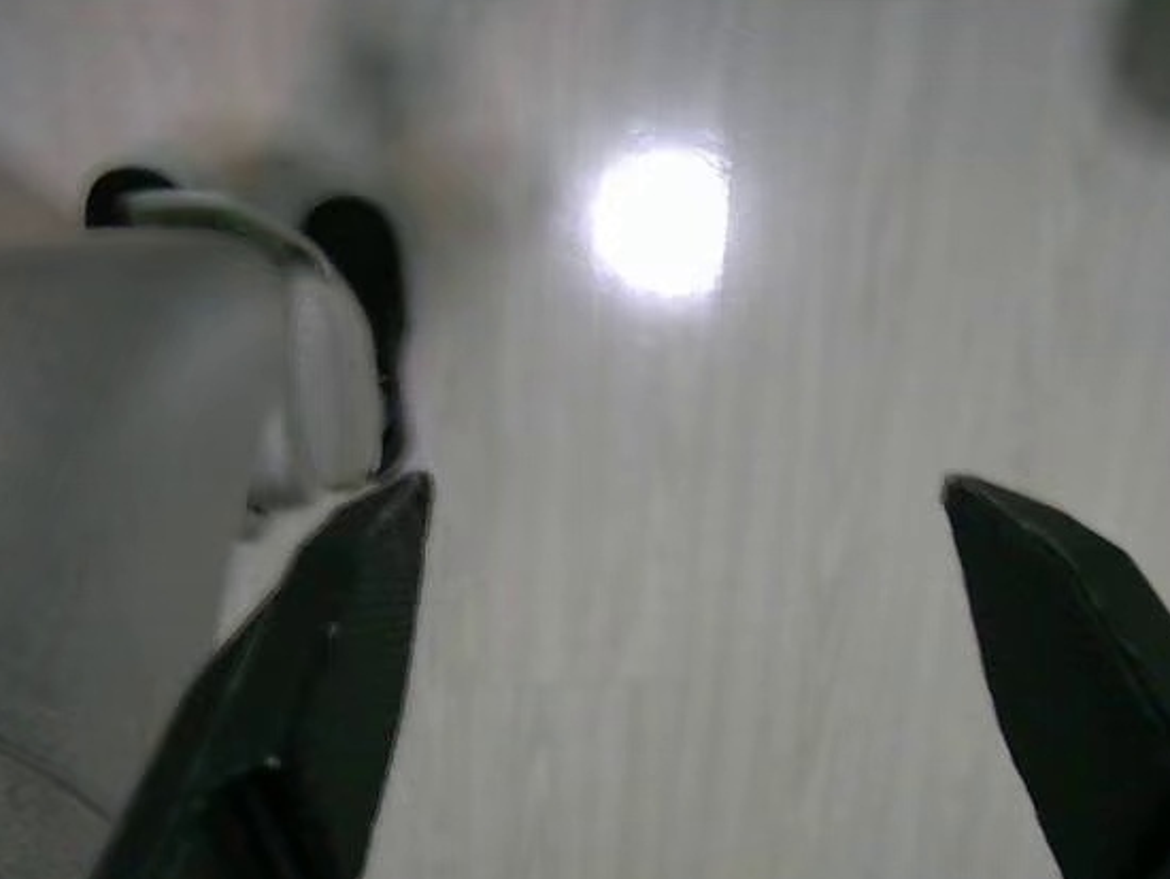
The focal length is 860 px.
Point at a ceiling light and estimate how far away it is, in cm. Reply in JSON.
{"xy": [660, 218], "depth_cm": 57.3}
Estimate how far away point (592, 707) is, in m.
0.64
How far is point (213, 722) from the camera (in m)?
0.07
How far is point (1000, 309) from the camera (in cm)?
60.3
